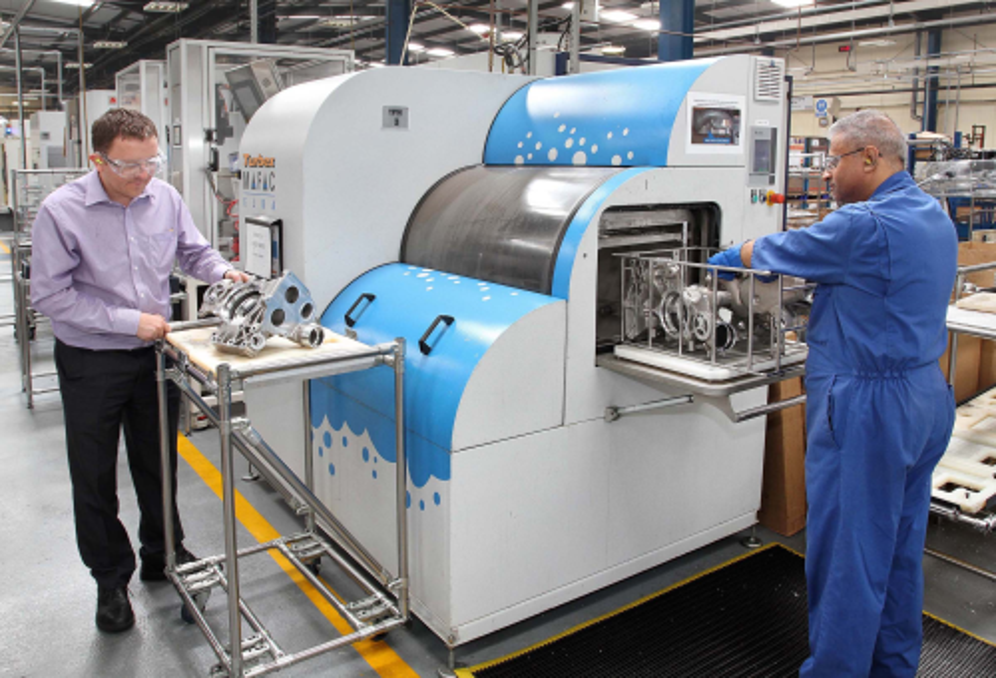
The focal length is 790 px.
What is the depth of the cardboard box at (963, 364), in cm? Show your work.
Endpoints: (971, 336), (956, 401)
Physical size ≈ 35.6 cm
Size in pixels = √((971 − 956)² + (401 − 336)²) = 67 px
Depth = focal length × physical size ÷ size in pixels = 790 × 35.6 ÷ 67 = 419.8 cm
